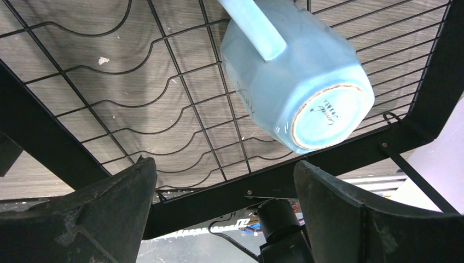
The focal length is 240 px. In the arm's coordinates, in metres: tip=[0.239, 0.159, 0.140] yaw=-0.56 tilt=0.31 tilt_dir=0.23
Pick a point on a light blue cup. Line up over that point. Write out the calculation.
Light blue cup: pixel (297, 74)
Going straight down, the gripper lands at: (198, 77)
Error right in the image ≈ 0.041 m
Error up in the image ≈ 0.054 m
Image right, in the arm's axes = (cos(yaw), sin(yaw)) = (cos(-0.56), sin(-0.56)) = (0.847, -0.531)
Image up, in the arm's axes = (-sin(yaw), cos(yaw)) = (0.531, 0.847)
Move = error right * image right + error up * image up = 0.041 * (0.847, -0.531) + 0.054 * (0.531, 0.847) = (0.063, 0.024) m
Goal = tip + move = (0.239, 0.159) + (0.063, 0.024) = (0.302, 0.183) m
Distance to move = sqrt(0.063^2 + 0.024^2) = 0.067 m
Lined up before the move (within 0.02 m)? 0.067 >= 0.02, so no
